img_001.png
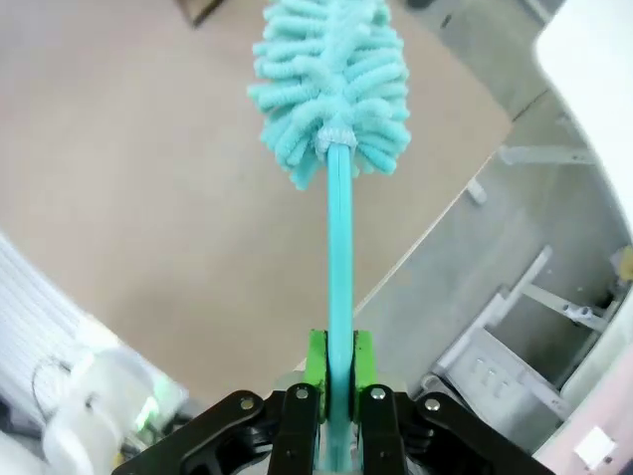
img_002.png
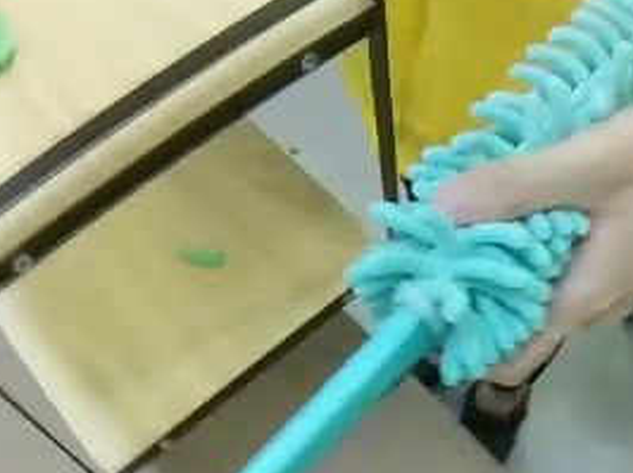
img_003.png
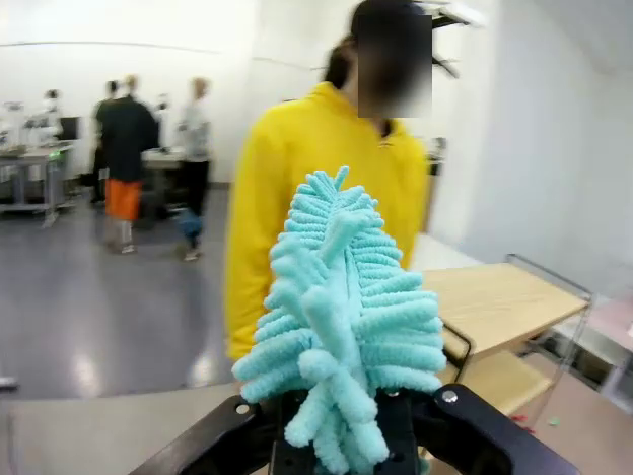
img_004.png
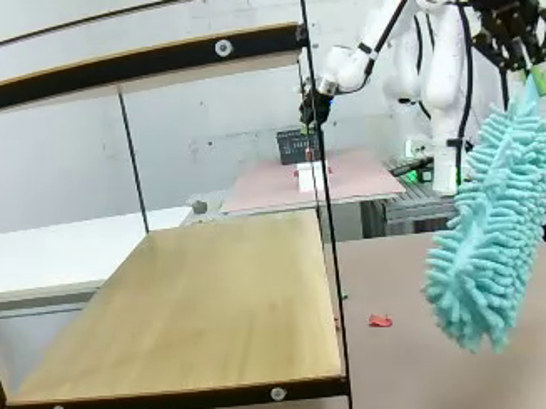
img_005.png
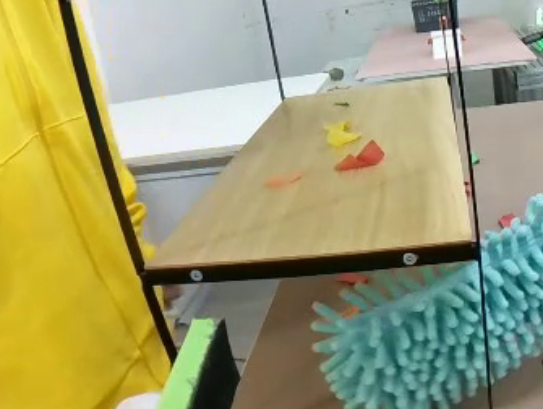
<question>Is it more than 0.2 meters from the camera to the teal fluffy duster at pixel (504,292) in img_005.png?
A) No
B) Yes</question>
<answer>B</answer>
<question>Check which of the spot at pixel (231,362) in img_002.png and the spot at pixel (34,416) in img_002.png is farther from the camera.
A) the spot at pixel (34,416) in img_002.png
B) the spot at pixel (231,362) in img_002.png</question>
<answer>A</answer>
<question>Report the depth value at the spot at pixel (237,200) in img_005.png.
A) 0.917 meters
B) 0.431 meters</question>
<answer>B</answer>
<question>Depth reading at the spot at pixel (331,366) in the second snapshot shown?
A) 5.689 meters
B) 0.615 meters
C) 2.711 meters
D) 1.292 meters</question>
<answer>B</answer>
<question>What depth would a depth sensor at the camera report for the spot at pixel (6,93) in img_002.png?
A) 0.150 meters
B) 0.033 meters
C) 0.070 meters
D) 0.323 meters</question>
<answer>D</answer>
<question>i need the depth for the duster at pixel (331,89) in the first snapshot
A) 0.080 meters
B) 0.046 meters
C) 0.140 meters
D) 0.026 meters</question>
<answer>C</answer>
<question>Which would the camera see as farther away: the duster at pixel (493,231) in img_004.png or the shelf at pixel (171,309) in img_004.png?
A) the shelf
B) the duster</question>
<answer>B</answer>
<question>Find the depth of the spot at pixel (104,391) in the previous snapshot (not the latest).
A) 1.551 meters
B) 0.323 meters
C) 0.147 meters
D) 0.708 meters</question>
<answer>B</answer>
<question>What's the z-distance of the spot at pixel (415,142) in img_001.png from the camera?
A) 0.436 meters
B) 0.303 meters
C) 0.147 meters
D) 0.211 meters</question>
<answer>A</answer>
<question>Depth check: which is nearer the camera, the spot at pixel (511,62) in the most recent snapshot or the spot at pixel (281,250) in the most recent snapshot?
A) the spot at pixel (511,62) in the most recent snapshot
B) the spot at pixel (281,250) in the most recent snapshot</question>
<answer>B</answer>
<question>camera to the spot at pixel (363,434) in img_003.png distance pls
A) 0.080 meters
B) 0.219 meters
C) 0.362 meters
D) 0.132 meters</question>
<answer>A</answer>
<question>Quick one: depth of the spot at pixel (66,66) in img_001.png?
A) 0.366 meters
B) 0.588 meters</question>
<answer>A</answer>
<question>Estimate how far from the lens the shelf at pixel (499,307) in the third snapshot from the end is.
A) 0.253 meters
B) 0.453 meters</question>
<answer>B</answer>
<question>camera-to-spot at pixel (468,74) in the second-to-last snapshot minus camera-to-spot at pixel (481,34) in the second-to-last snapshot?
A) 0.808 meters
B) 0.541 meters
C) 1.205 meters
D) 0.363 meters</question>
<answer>C</answer>
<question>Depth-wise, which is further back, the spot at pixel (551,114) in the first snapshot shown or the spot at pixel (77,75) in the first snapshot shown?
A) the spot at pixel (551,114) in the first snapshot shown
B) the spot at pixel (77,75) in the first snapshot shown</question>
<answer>A</answer>
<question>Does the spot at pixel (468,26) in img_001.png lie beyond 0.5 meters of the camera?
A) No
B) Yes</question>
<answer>B</answer>
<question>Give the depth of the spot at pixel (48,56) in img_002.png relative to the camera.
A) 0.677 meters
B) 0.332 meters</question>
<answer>B</answer>
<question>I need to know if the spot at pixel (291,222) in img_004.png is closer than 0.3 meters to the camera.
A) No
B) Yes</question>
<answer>A</answer>
